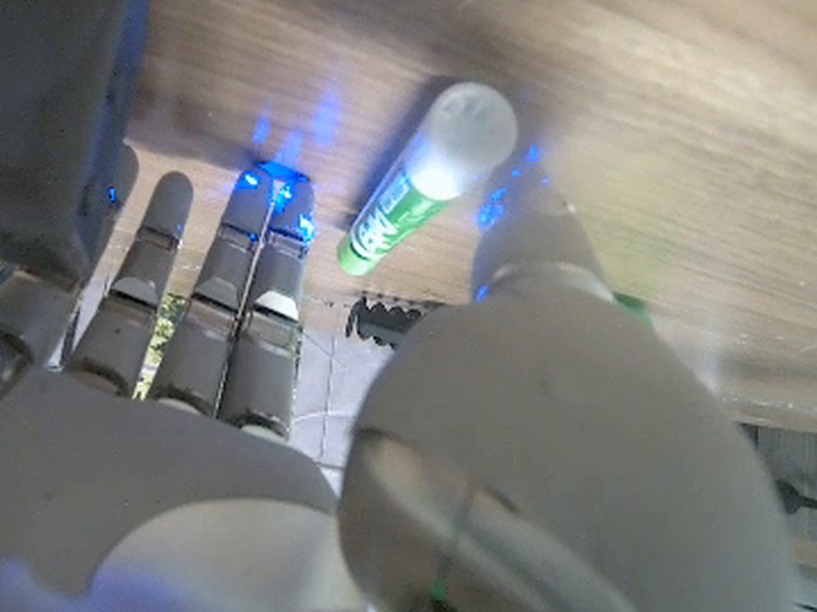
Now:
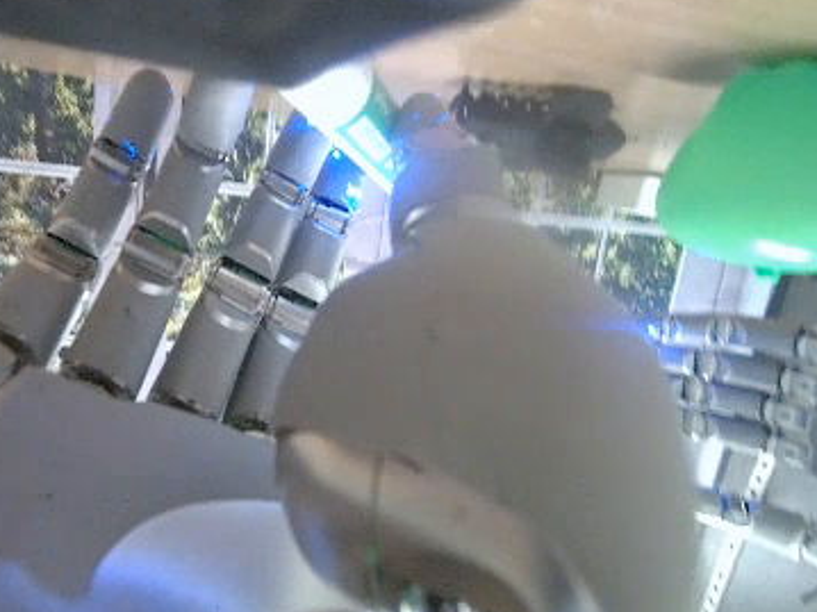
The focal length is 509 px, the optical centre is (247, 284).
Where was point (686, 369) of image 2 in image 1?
hidden
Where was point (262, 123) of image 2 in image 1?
hidden
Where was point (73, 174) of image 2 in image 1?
hidden
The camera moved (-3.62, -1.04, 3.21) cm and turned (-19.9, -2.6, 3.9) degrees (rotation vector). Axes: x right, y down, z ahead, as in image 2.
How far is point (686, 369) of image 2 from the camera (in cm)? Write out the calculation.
Match in image 1: hidden, so can't triangulate
Depth by eye ~ 32.9 cm
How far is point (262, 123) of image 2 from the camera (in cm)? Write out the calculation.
Match in image 1: hidden, so can't triangulate
Depth by eye ~ 61.7 cm
